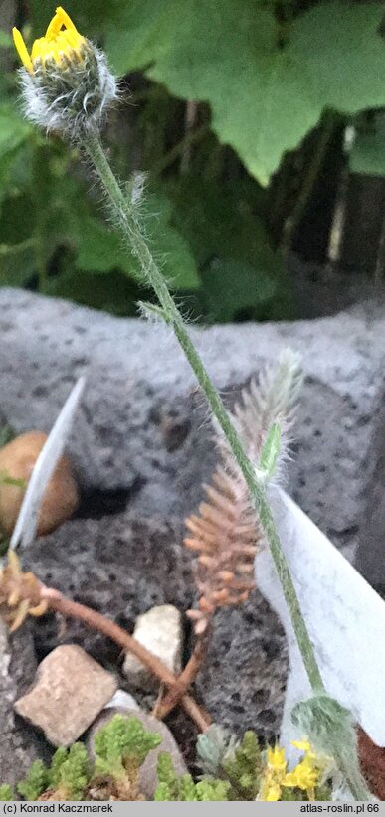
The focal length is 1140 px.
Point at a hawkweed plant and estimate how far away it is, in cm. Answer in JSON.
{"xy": [79, 120], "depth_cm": 20.6}
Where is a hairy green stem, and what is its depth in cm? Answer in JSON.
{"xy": [210, 394], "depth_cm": 22.3}
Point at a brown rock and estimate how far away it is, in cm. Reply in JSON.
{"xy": [67, 695], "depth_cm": 28.1}
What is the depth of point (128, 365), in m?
0.35
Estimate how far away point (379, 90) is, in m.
0.33
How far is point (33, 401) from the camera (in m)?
0.38
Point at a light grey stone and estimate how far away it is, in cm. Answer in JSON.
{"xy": [151, 755], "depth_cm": 27.4}
